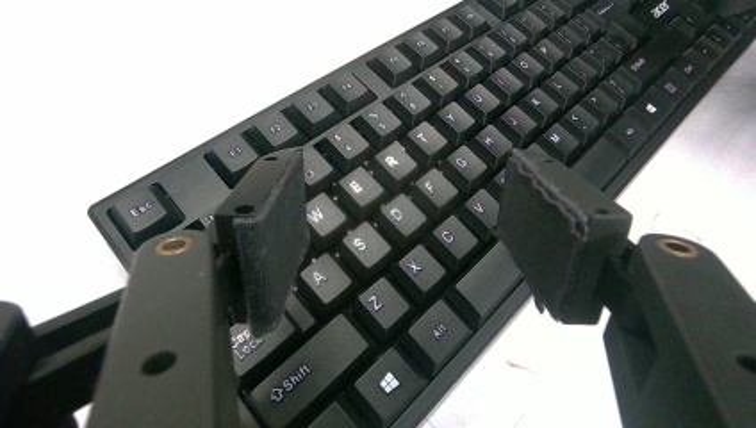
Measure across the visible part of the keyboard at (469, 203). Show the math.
Actual span ≈ 13.3 cm
Edges: (382, 45), (524, 301)
Span in the image = √((524 − 382)² + (301 − 45)²) = 293 px
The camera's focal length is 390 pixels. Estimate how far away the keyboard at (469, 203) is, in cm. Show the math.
Distance = focal length × actual span ÷ span in the image = 390 × 13.3 ÷ 293 = 17.7 cm
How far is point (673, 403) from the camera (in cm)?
5.4
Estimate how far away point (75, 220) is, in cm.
14.7
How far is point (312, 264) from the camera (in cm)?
13.3
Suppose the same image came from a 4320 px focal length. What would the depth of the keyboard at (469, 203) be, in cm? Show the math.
Distance = focal length × actual span ÷ span in the image = 4320 × 13.3 ÷ 293 = 196.1 cm
